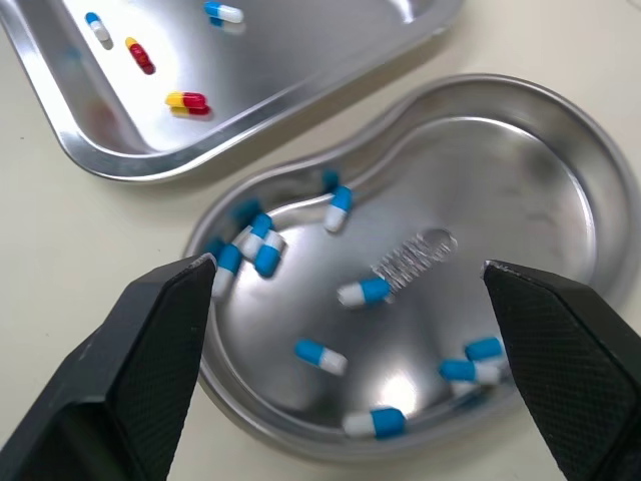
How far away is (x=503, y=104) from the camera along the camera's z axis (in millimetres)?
175

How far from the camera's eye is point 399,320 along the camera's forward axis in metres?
0.156

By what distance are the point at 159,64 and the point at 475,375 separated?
0.216 metres

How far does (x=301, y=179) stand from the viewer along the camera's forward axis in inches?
6.26

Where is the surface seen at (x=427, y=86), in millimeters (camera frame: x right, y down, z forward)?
(46, -66, 164)

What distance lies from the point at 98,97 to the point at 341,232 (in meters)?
0.140

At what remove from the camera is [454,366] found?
0.460 feet

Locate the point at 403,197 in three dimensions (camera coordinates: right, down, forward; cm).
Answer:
(3.8, -2.0, 17.4)

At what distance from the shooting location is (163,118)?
19.7 cm

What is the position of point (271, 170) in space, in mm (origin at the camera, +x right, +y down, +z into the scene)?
(-18, -28, 153)

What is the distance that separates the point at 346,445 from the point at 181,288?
7.9 centimetres

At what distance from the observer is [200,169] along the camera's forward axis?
161 millimetres

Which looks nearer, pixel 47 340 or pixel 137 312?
pixel 137 312

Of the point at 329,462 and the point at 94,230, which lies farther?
the point at 94,230

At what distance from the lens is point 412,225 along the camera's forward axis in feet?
0.558

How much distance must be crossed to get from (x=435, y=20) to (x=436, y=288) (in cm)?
12.4

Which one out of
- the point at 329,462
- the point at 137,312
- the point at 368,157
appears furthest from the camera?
the point at 368,157

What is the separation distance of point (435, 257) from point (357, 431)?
77 mm

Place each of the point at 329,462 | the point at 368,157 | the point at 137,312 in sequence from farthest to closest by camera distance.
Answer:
the point at 368,157 → the point at 329,462 → the point at 137,312

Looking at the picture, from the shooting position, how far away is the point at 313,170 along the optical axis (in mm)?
157

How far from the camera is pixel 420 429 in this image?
12.6cm

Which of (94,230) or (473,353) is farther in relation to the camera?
(94,230)

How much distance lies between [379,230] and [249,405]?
0.087m
